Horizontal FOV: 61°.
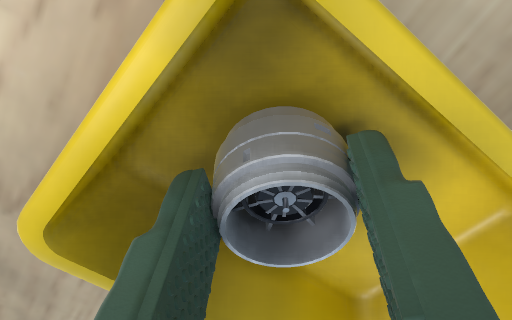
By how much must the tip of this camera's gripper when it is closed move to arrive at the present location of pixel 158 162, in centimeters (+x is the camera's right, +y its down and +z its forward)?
(-4.5, -0.1, 1.5)

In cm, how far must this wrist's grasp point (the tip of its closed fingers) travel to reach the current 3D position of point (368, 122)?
3.4

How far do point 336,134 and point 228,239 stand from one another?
4.6 centimetres

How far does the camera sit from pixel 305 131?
0.125 meters

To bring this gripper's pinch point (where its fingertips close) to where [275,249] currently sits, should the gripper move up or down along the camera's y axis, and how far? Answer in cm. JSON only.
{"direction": "down", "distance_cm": 2.8}

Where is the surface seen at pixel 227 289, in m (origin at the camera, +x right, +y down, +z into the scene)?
(-0.011, 0.049, 0.164)

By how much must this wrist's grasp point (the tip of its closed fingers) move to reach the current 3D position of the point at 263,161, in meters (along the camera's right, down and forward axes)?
(-0.007, -0.001, -0.028)

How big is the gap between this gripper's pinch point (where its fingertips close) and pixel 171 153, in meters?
0.042

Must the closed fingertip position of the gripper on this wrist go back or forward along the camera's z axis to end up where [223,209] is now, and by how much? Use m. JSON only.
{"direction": "back", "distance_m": 0.024}

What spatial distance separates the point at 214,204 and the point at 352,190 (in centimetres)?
4.1

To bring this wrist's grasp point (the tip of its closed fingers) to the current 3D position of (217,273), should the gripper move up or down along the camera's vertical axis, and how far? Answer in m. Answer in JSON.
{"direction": "down", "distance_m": 0.042}

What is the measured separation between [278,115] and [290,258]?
4.7 cm

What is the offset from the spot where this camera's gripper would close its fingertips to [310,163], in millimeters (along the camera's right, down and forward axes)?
(6, -1, -27)

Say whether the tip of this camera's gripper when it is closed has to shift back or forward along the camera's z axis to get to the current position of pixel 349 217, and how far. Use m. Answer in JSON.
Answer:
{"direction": "back", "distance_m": 0.020}

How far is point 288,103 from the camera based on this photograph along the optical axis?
0.145 meters

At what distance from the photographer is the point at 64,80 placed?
0.477 feet

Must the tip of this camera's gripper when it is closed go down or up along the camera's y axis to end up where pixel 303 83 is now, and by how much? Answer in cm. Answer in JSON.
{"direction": "up", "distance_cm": 2.7}

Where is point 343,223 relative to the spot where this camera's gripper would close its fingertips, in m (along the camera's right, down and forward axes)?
(0.018, 0.018, -0.012)

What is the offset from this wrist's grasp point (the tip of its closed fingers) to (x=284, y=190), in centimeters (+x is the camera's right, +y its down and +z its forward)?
(0.0, 0.8, -1.2)

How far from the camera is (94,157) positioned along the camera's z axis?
0.356 ft
